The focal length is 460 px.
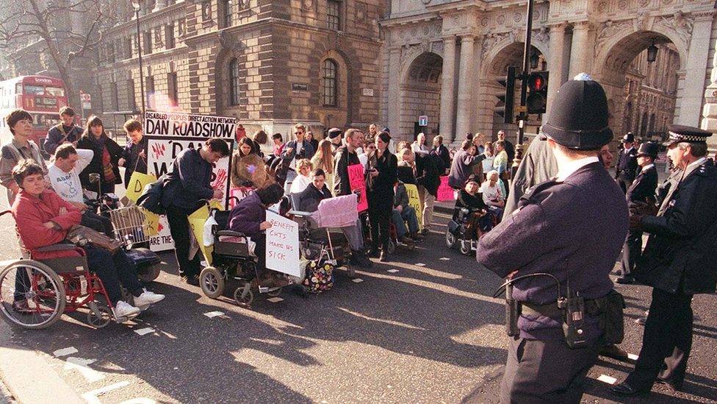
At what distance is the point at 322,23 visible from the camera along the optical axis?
28.4 m

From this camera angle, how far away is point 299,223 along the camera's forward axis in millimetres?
6641

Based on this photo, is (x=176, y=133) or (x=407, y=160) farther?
(x=407, y=160)

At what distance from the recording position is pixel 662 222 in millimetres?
3699

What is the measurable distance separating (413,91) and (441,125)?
4.36 m

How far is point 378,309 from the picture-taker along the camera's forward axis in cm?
557

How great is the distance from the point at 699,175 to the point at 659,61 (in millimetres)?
71567

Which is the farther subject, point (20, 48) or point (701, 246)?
point (20, 48)

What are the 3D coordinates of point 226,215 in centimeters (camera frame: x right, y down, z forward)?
(-163, 16, 566)

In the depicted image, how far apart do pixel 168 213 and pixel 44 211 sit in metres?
1.72

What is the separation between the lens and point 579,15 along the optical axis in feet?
67.4

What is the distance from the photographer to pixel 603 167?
2105mm

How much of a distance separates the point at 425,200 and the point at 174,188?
5.25 m

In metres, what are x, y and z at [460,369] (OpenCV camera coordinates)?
(0.93, 1.52, 4.16)

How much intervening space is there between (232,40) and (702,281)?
29605mm

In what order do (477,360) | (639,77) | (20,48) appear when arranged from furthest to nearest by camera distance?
(20,48)
(639,77)
(477,360)

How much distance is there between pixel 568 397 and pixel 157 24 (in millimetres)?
47166

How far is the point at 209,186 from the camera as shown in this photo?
248 inches

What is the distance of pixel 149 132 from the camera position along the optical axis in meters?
7.20

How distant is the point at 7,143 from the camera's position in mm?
5648

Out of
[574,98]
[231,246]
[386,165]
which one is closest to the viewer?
[574,98]

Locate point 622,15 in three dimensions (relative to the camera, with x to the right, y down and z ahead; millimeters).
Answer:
(11505, -8097, 19984)

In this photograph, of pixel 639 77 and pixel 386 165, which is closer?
pixel 386 165
